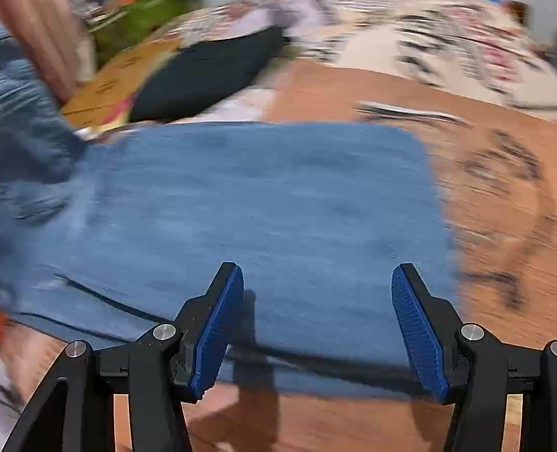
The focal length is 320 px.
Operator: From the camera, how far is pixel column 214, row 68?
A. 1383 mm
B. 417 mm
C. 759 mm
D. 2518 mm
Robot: B.
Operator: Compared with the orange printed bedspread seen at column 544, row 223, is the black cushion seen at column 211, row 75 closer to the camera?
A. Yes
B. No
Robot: B.
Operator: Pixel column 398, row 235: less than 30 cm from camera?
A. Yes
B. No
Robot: A.
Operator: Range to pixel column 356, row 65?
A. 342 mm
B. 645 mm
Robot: A.
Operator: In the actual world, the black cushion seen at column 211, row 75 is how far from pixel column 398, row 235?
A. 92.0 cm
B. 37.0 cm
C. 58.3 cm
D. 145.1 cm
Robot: B.
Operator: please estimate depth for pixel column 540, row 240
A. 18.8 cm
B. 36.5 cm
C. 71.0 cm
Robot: A.
